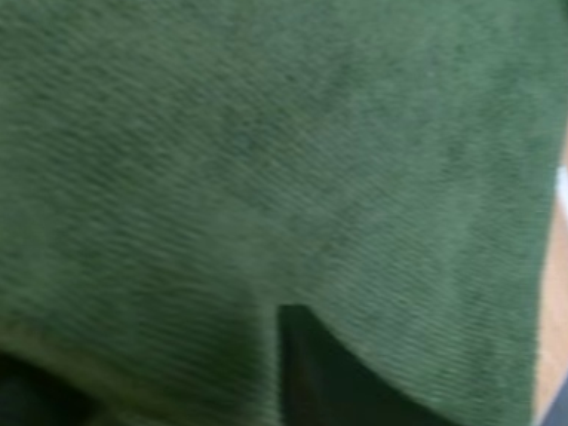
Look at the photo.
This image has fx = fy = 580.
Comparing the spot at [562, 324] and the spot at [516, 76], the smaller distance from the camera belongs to the spot at [516, 76].
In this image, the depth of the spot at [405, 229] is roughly 6.7 in.
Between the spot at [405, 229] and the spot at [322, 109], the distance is 1.7 in.
